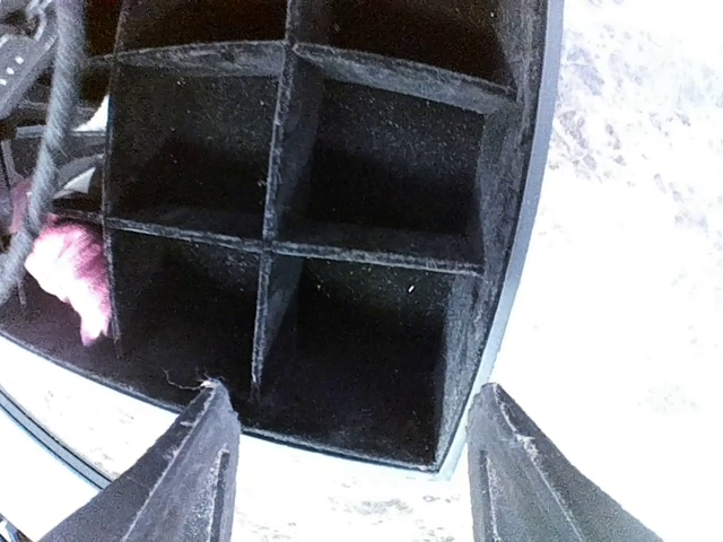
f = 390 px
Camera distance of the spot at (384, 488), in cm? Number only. 24.5
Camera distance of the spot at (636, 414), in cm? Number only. 20.1
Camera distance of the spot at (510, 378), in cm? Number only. 20.7
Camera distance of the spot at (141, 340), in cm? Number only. 18.9
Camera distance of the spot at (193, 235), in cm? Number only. 15.0
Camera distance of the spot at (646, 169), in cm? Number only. 16.1
